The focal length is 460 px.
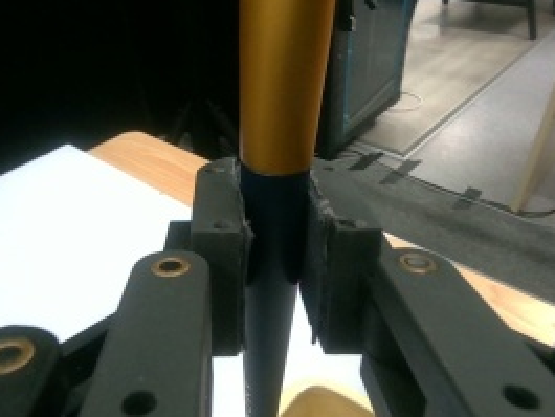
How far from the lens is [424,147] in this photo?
6.113 ft

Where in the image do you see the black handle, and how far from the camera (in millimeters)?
(271, 306), 102 millimeters

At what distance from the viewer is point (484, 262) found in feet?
4.450

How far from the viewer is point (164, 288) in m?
0.067

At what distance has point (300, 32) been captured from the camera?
0.074m

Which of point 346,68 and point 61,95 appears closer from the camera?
point 61,95

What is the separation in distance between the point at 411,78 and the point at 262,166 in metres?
2.524

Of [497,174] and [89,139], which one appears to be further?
[497,174]

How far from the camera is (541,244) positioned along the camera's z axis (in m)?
1.412

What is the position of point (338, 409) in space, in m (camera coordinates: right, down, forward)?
(0.026, 0.087, 0.198)

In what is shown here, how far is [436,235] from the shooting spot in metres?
1.452

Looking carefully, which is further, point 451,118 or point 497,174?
point 451,118

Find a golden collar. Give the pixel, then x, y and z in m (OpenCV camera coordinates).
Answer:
[285, 63], at (0.001, -0.024, 0.077)

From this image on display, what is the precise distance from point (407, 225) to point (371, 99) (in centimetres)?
59.9

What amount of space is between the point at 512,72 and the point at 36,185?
2482 mm

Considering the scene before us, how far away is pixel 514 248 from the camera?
1399mm

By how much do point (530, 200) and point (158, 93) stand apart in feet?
4.130

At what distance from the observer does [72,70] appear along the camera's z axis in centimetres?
105.4

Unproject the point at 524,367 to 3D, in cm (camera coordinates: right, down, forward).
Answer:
(2.9, 1.9, 5.7)
